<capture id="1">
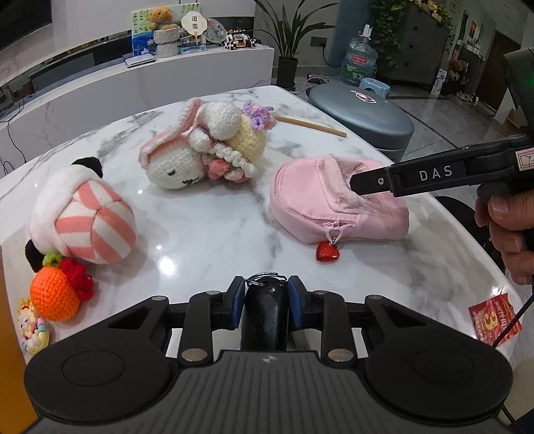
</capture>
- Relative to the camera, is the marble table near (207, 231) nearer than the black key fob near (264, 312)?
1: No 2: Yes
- 1
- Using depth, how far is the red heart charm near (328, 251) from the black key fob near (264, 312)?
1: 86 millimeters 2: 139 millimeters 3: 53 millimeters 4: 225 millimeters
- 1
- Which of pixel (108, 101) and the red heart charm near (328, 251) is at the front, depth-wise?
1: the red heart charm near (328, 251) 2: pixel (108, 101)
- 1
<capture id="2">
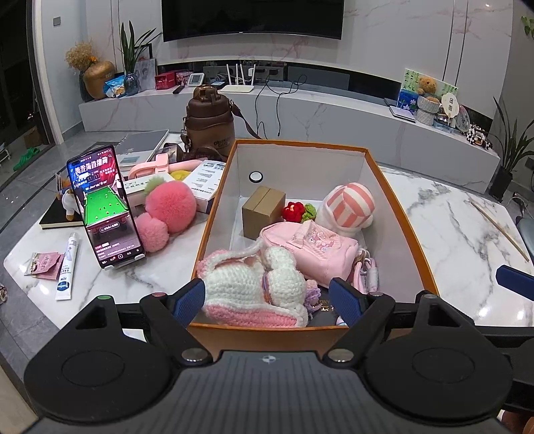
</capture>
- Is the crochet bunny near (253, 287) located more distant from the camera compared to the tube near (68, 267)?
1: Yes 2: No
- 2
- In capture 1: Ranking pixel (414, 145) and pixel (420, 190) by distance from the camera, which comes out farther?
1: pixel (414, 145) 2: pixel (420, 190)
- 1
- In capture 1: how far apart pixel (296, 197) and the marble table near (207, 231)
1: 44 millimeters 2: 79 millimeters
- 2
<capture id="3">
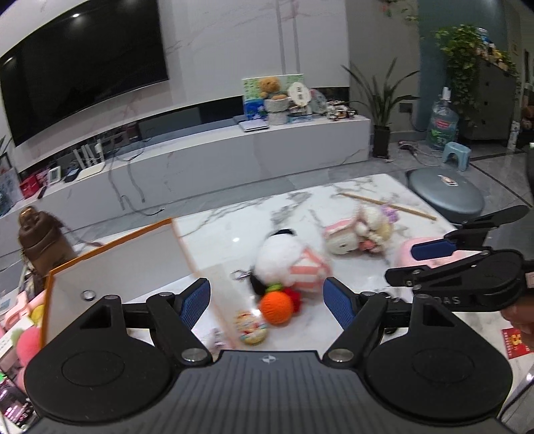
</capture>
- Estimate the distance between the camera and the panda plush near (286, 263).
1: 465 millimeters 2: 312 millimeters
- 2
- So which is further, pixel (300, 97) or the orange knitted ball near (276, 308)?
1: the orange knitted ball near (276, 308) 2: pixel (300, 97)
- 2
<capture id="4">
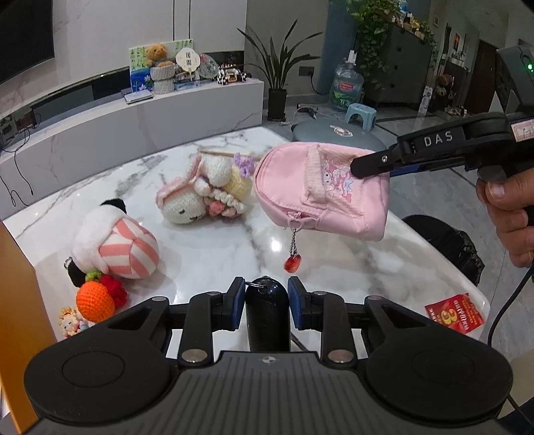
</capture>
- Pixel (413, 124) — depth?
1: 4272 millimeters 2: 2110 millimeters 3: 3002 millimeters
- 2
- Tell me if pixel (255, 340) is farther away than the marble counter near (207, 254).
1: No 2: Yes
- 1
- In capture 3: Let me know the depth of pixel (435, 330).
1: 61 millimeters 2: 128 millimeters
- 1
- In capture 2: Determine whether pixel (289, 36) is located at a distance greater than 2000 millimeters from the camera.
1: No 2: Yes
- 1
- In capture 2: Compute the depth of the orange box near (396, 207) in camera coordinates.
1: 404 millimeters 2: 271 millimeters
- 2
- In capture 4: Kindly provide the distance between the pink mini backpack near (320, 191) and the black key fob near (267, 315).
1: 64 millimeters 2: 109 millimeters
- 2
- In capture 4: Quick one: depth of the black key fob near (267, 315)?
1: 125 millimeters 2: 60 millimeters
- 1
